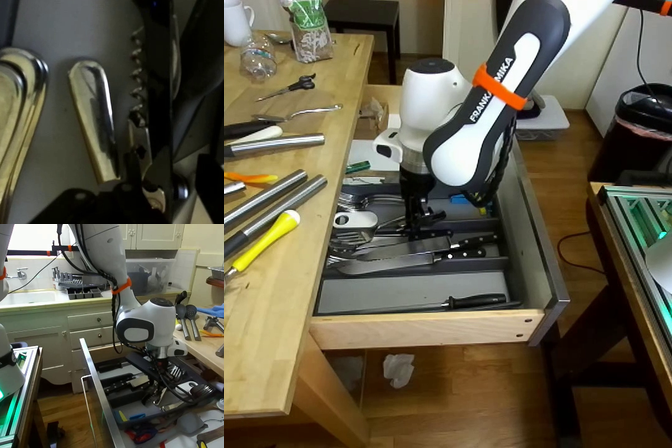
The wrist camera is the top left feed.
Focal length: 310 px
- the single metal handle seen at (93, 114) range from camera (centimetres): 17
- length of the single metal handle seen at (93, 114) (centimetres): 7
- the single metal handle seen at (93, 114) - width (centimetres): 2
